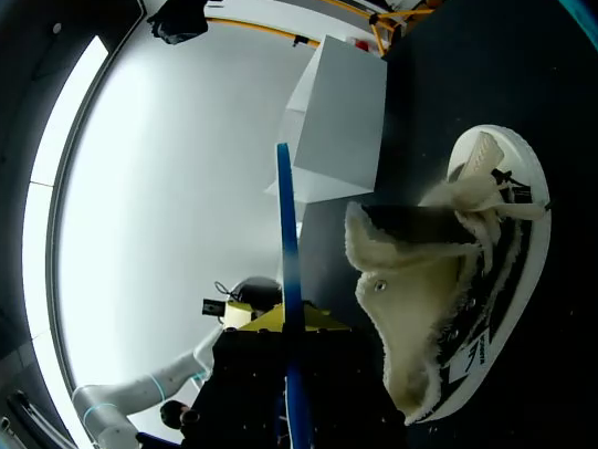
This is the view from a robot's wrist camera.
- What's the additional depth of pixel <214, 205> compared with pixel <442, 209>? Report lengths in meters. Round it.
- Close to 1.4 meters.
- Which one is more in the foreground, the insole at <460, 282> or pixel <175, 322>?
- the insole at <460, 282>
- Find the depth of pixel <222, 283>. Report lengths in meters. Round it.
- I'd say 1.5 meters.
- How far away does pixel <116, 233> sit from the point where this was shot? Report lengths in meters. Round it.
- I'd say 1.3 meters.
- When you look at this photo, can you tell me which of the two, pixel <190, 188> or pixel <458, 239>, is positioned farther away from the camera that took it?
- Pixel <190, 188> is further away.
